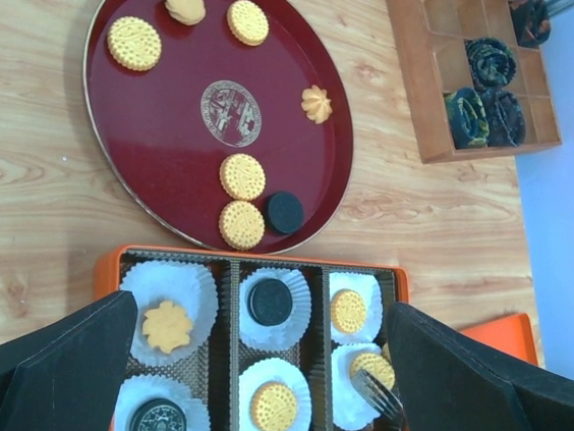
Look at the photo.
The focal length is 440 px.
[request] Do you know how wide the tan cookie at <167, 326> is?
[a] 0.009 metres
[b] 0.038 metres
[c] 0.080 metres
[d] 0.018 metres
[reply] [b]
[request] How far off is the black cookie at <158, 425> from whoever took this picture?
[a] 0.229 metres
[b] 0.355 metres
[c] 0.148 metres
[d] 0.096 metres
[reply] [b]
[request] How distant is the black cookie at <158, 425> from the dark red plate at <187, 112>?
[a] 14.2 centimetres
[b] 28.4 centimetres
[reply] [b]
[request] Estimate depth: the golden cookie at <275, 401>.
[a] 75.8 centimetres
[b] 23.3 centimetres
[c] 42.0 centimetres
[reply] [c]
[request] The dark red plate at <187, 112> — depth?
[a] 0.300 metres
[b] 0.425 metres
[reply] [b]
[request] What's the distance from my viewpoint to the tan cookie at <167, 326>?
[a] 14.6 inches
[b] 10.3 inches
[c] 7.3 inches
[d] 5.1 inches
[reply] [a]
